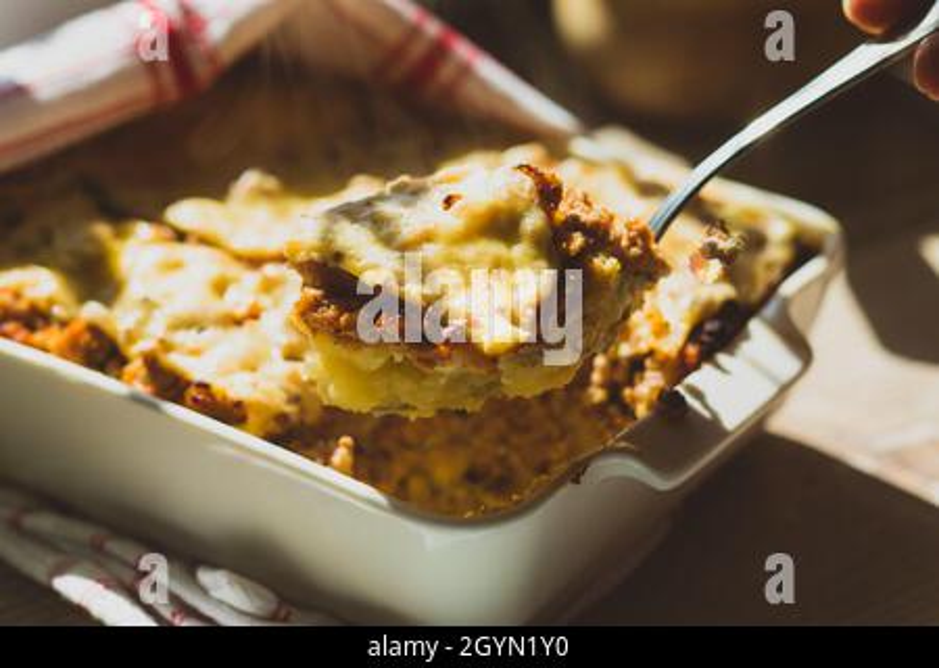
the baking dish handle at (714, 406) observed depth: 561 millimetres
shallower of the spot at (514, 483) and the spot at (422, 26): the spot at (514, 483)
d(the baking dish handle at (714, 406), the serving of pie on spoon at (466, 289)): 89 millimetres
additional distance the spot at (848, 435) beyond the spot at (274, 520): 109 millimetres
range to the serving of pie on spoon at (466, 289): 514 millimetres
Distance (the spot at (274, 520), the spot at (422, 26)): 222 millimetres
line length the spot at (848, 435) to the spot at (514, 483): 147 millimetres
